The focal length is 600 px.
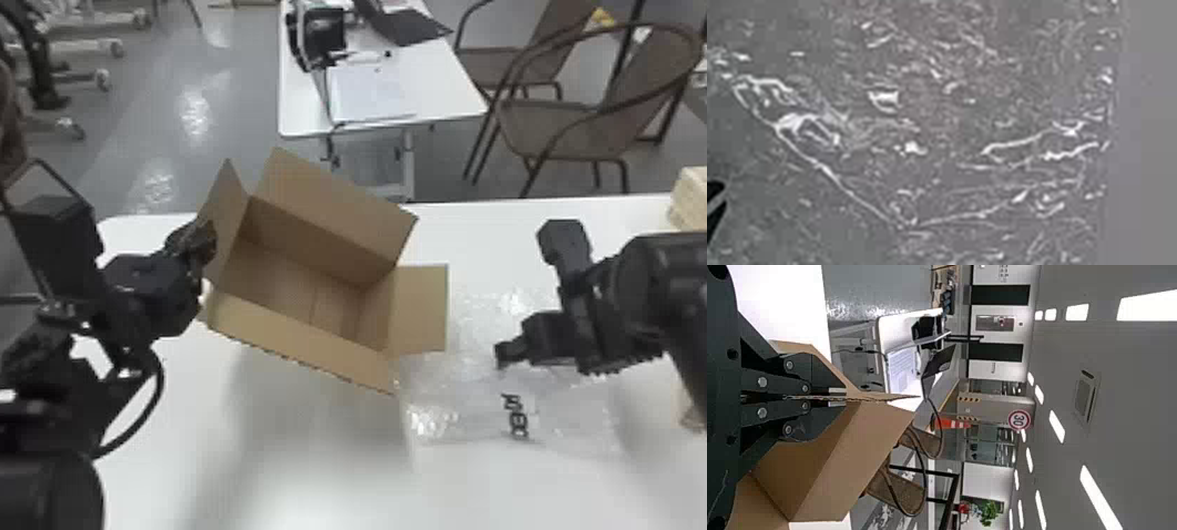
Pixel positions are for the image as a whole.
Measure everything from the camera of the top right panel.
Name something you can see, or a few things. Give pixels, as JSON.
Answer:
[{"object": "bubble wrap", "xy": [943, 20]}]

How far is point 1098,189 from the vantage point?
199mm

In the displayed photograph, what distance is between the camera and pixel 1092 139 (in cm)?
20.0

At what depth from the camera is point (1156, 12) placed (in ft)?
0.690

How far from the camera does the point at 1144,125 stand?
204mm

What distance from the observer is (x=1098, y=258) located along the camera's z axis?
0.197m

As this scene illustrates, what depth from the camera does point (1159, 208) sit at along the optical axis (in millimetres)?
203
